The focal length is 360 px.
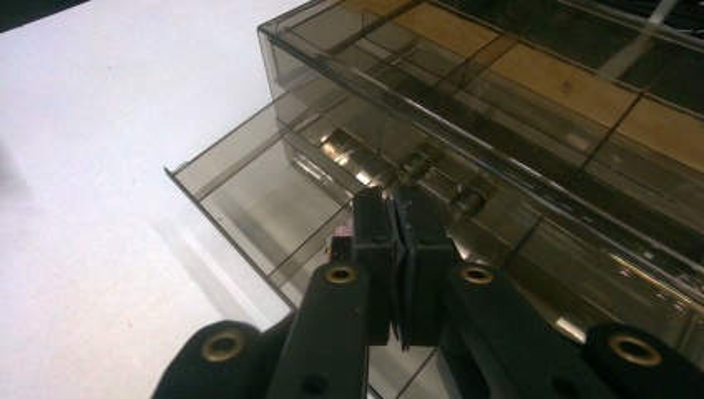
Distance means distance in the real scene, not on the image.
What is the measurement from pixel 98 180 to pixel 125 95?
0.09 metres

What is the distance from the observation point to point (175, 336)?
0.19m

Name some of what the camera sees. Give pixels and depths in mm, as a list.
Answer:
- open drawer (249, 188): 248 mm

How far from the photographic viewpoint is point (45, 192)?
0.25m

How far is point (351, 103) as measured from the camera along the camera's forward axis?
0.16 meters

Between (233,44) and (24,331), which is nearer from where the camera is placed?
(24,331)

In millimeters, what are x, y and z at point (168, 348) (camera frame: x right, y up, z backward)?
(-97, -79, -190)

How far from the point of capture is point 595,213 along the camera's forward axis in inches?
4.34

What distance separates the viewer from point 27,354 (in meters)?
0.19

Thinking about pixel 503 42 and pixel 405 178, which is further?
pixel 503 42

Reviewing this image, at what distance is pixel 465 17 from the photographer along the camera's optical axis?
229 mm

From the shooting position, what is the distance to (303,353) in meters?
0.05

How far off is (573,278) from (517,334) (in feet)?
0.29

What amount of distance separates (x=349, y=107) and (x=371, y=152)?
24 mm

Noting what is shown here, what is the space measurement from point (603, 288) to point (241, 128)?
0.17 meters

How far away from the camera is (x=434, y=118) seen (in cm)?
13.8

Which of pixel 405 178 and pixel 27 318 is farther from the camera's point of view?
pixel 27 318

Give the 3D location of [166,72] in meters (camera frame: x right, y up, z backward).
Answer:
(-0.166, 0.114, -0.323)
